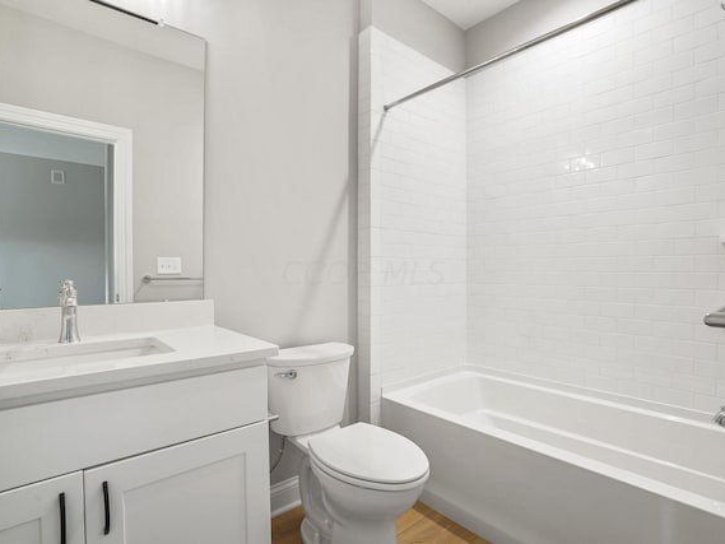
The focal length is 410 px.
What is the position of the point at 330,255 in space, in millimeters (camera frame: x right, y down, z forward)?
(-170, -89, 2172)

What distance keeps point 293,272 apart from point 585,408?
1.68 m

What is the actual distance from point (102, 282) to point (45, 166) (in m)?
0.43

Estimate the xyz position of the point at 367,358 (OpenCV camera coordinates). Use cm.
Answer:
(3, 47, 222)

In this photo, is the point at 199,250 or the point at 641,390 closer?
the point at 199,250

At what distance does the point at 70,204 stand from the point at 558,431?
2.49 meters

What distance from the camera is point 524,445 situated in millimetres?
1608

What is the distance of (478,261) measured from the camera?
9.00 feet

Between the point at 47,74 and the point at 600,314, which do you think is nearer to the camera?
the point at 47,74

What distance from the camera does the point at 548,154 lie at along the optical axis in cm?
240

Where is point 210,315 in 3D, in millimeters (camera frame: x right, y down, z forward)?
(-634, 181, 1698)

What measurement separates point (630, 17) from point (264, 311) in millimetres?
2369

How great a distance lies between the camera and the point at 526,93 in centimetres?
250

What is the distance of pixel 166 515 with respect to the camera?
1.07 m

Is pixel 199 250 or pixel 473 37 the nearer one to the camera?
pixel 199 250

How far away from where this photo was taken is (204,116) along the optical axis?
5.61ft

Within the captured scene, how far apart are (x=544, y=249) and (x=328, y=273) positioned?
131 centimetres

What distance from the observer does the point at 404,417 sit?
2101 mm

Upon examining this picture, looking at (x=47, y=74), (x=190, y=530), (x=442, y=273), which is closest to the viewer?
(x=190, y=530)

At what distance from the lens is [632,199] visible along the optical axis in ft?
6.80

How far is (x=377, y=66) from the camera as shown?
2238mm

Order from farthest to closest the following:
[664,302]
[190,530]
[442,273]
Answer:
[442,273] > [664,302] > [190,530]

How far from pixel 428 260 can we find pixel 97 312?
5.75 ft
